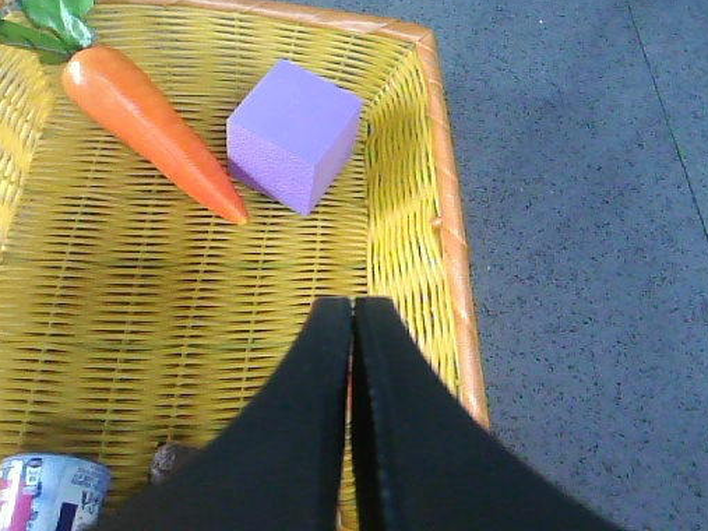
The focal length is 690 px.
Measured across, the purple cube at pixel (292, 129) comes to 7.7 cm.
Measured point to point, the purple cube at pixel (292, 129) and the carrot at pixel (109, 87) are 11.0 cm apart.
Measured from the camera, the farther of the small can at pixel (46, 492) and the purple cube at pixel (292, 129) is the purple cube.
